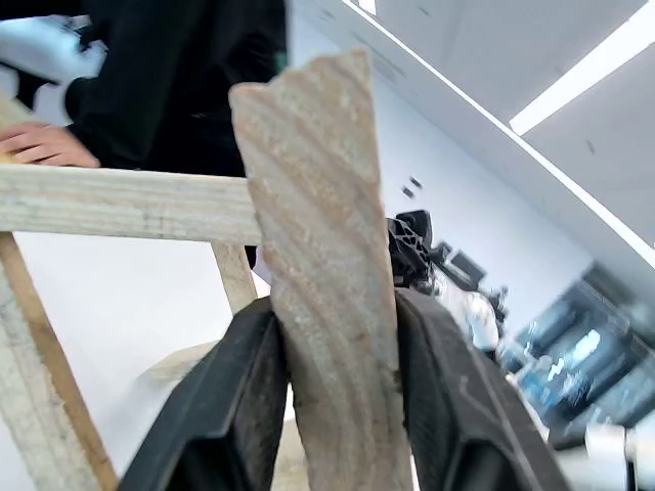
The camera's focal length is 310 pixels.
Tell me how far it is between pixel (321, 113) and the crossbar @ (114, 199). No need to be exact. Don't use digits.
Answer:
seven centimetres
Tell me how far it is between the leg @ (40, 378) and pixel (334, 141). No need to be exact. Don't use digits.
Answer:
twelve centimetres
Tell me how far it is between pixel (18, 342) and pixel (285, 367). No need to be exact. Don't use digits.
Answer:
nine centimetres
